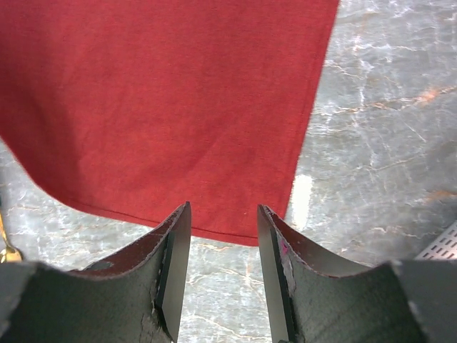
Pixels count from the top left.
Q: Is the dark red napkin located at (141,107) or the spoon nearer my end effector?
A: dark red napkin
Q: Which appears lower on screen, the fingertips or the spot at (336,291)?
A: the spot at (336,291)
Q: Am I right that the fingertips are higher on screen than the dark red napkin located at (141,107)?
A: no
